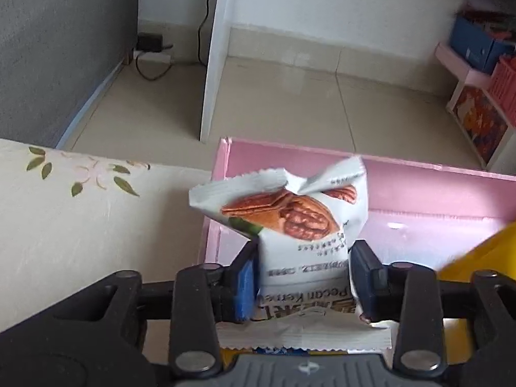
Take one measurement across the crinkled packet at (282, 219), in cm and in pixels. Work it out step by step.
True span ≈ 5.2 cm
Endpoints: (275, 169), (295, 311)
Apparent span = √((295 − 275)² + (311 − 169)²) = 143 px
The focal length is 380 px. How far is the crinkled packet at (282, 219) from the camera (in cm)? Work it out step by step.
Distance from the camera = focal length × true span ÷ apparent span = 380 × 5.2 ÷ 143 = 13.8 cm
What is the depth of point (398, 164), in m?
0.239
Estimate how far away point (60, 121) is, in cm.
56.2
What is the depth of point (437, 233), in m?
0.259
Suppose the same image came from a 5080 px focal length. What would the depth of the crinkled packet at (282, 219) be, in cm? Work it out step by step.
Distance from the camera = focal length × true span ÷ apparent span = 5080 × 5.2 ÷ 143 = 184.7 cm
